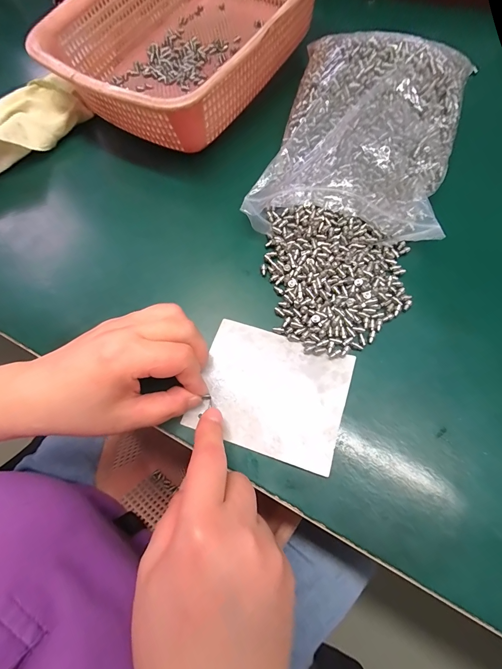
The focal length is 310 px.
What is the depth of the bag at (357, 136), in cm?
28.6
